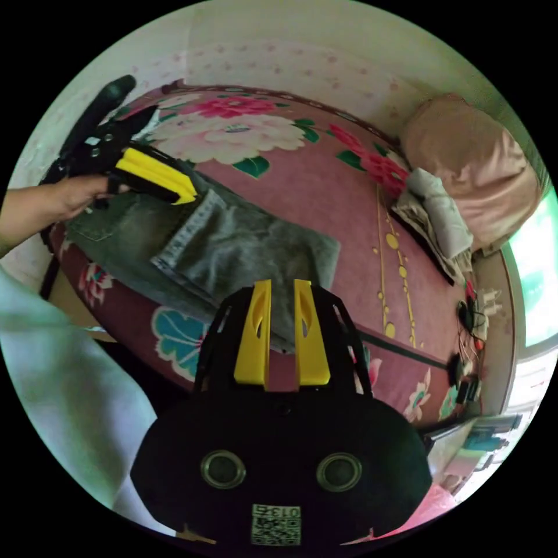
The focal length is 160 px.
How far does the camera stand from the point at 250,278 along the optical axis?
322mm

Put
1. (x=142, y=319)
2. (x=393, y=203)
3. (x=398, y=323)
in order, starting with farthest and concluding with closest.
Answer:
(x=393, y=203)
(x=398, y=323)
(x=142, y=319)

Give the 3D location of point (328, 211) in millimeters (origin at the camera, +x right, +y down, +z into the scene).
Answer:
(148, -218, 454)

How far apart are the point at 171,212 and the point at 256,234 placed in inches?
8.89

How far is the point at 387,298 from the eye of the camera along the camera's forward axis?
0.404m

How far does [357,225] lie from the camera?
18.24 inches

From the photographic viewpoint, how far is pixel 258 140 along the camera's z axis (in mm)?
523

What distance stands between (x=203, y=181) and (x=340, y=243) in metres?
0.414

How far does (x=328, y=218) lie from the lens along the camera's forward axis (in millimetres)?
444

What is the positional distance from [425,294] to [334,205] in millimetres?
457

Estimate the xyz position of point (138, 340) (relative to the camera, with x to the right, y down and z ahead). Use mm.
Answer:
(-297, 120, 253)

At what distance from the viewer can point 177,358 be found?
26.5 centimetres

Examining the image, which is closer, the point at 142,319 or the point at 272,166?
the point at 142,319

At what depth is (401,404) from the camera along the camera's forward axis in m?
0.321

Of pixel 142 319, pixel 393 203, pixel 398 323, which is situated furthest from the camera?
pixel 393 203

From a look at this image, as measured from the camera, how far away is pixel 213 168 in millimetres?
423

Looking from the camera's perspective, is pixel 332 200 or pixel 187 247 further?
pixel 332 200

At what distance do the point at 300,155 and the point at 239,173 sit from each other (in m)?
0.285

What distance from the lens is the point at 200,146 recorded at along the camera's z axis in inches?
17.89

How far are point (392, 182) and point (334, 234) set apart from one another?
63.2cm

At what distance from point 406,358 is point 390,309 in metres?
0.163

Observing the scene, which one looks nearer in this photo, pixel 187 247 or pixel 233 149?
pixel 187 247

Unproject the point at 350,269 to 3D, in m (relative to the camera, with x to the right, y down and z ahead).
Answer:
(0.187, -0.038, 0.404)
